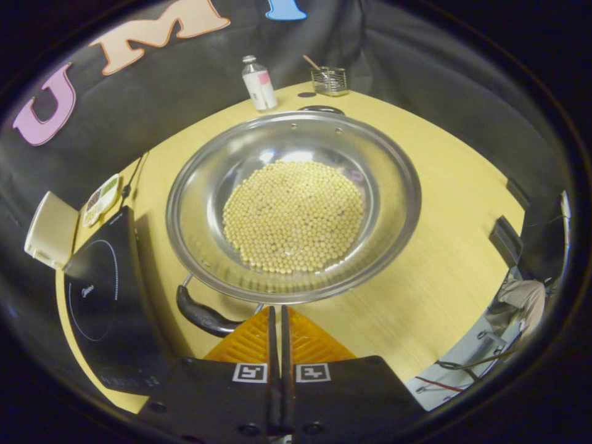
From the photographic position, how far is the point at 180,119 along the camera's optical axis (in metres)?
0.421

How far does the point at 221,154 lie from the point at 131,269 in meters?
0.209

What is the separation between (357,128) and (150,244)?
1.176 ft

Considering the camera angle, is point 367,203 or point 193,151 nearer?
point 367,203

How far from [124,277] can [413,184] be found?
34.4 centimetres

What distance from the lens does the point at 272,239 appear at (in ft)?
0.733

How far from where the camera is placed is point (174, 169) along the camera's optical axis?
343 millimetres

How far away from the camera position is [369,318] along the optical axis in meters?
0.167

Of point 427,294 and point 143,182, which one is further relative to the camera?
point 143,182

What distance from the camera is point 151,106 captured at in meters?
0.328

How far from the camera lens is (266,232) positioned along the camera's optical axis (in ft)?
0.750

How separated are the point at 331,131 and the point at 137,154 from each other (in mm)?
540

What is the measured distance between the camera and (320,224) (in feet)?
0.746

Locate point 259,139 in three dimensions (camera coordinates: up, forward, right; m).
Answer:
(0.135, 0.258, -0.050)

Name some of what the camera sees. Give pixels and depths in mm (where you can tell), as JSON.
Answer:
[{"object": "yellow table", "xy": [436, 203], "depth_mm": 228}, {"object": "bottle", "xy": [258, 83], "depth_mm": 330}, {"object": "pot", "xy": [293, 206], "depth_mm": 243}, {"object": "white toaster", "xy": [52, 229]}, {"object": "small divided dish", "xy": [102, 198]}, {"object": "induction cooktop", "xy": [108, 296]}]

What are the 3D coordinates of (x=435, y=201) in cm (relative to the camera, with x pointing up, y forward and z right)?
(3.5, 23.0, 20.2)

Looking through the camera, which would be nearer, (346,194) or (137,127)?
(346,194)

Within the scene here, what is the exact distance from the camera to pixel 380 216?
20.4 cm
